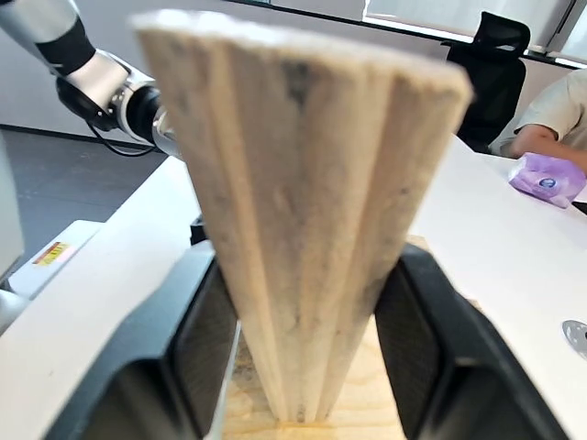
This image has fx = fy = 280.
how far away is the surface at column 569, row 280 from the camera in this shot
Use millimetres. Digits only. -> 376
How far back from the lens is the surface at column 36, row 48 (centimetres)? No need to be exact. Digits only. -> 25
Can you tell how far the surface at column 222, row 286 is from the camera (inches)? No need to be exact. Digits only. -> 3
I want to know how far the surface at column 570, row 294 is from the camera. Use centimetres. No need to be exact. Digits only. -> 35
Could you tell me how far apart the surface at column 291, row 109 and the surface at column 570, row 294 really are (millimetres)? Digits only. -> 473
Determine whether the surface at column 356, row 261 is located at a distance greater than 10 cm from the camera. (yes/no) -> No
